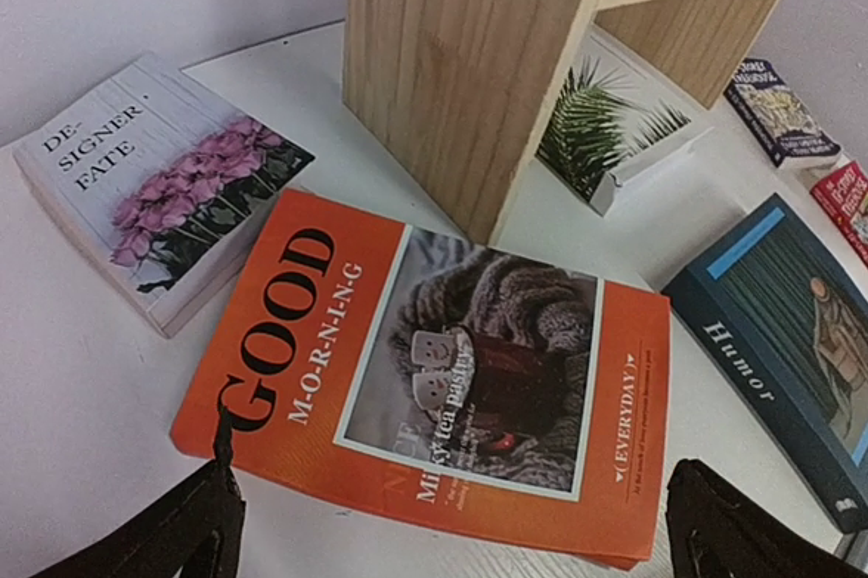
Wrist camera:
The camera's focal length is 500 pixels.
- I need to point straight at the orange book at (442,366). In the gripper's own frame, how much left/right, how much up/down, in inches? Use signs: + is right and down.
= [-0.4, 3.7]
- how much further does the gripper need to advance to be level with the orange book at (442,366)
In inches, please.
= 6.2
